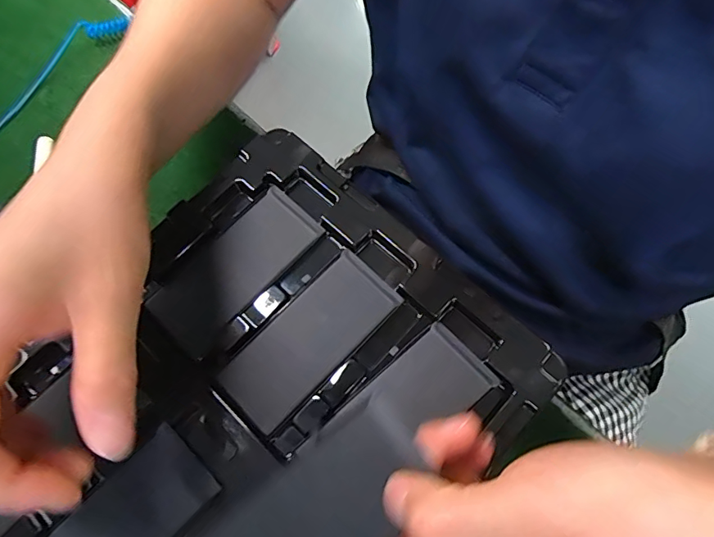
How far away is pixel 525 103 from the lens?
212 millimetres

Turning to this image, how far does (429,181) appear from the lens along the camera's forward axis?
0.32m

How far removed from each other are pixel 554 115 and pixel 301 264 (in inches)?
5.85

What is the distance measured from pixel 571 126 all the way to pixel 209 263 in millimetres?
195

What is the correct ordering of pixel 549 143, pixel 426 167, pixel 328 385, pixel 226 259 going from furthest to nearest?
pixel 426 167
pixel 226 259
pixel 328 385
pixel 549 143

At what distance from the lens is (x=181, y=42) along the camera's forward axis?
264mm

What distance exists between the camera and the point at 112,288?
0.568 feet

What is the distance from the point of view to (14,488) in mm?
154

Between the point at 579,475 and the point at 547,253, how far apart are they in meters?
0.18

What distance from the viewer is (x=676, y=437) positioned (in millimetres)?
620

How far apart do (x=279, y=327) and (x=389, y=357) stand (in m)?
0.06

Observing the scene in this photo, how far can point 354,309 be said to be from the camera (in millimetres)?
253

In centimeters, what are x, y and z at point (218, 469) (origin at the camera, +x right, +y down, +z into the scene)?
(-6.8, 9.8, 22.8)

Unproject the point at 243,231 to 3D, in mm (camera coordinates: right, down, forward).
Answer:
(-66, -21, 272)

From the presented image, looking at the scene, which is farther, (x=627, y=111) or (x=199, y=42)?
(x=199, y=42)

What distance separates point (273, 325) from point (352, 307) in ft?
0.14

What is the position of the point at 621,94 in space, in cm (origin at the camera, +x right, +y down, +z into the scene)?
(10.6, -7.0, 18.8)

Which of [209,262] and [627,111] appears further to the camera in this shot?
[209,262]

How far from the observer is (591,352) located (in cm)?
34.6

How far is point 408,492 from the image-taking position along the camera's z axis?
0.15 m

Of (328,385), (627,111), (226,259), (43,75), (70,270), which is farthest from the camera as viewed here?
(43,75)

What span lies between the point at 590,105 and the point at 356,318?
0.15 meters

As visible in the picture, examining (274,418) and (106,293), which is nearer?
(106,293)
